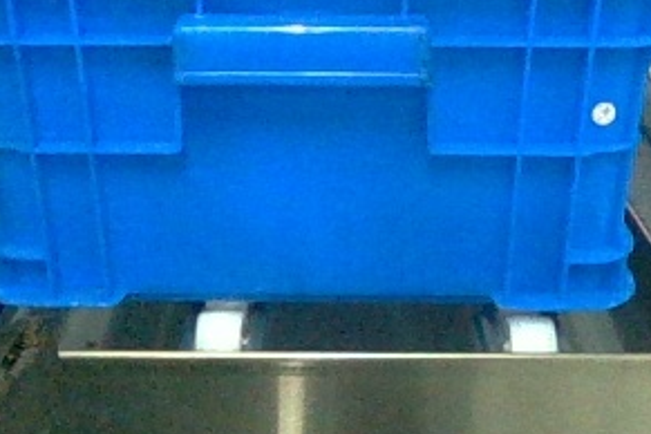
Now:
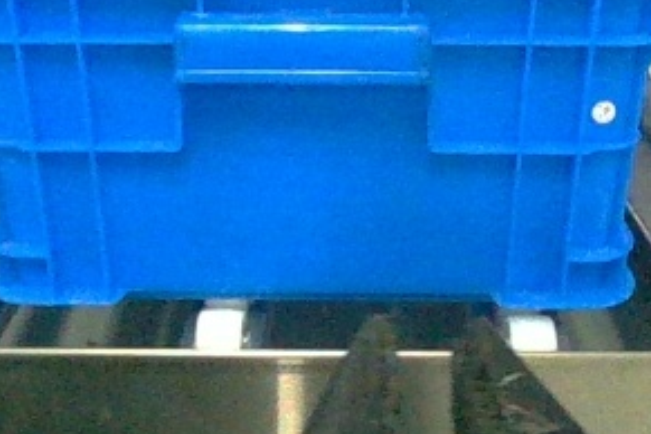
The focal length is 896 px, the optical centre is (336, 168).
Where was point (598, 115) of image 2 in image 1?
[598, 116]
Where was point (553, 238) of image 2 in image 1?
[553, 239]
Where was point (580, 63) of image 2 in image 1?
[580, 65]
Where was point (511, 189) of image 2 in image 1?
[510, 190]
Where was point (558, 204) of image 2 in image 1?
[558, 206]
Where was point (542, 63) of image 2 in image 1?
[542, 65]
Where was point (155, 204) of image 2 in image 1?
[155, 206]
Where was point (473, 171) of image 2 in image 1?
[473, 172]
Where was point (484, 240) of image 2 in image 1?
[484, 242]
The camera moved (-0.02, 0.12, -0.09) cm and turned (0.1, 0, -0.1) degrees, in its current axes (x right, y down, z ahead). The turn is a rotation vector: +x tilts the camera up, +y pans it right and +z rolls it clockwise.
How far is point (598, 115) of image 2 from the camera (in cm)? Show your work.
Match in image 1: (598, 116)
Lens distortion: small
With the camera's turn undone = (598, 116) rotated by (-0.1, 0, 0.1) degrees = (598, 118)
Disparity in y = 118 − 115 = 3 px, too small to triangulate
Depth ≈ 38.9 cm
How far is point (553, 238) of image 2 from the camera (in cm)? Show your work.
Match in image 1: (553, 239)
Lens distortion: small
With the camera's turn undone = (553, 239) rotated by (-0.1, 0, 0.1) degrees = (553, 241)
Disparity in y = 241 − 238 = 3 px, too small to triangulate
Depth ≈ 41.4 cm
